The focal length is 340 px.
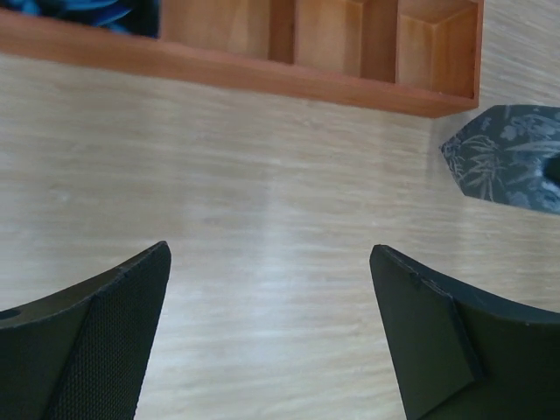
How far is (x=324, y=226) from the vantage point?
0.961ft

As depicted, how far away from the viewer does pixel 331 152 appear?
0.293 metres

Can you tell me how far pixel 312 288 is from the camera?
0.956 ft

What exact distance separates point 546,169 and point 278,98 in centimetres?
20.0

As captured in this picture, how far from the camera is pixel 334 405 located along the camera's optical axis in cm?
30.5

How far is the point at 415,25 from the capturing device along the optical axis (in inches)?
12.49

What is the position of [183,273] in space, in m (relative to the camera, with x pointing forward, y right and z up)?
(0.249, -0.071, -0.045)

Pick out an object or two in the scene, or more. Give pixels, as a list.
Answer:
- blue roll [87, 10]

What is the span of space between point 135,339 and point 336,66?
25.8cm

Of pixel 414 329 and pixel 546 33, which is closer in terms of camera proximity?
pixel 414 329

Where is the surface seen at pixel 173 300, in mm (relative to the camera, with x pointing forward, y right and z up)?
(247, -77, -64)

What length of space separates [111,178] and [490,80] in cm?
38.6

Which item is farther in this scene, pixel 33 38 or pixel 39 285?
pixel 39 285

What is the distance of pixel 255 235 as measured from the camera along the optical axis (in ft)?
0.883

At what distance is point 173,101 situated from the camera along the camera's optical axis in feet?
0.791

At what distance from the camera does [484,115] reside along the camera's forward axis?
0.917 feet

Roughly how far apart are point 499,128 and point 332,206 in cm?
14.4
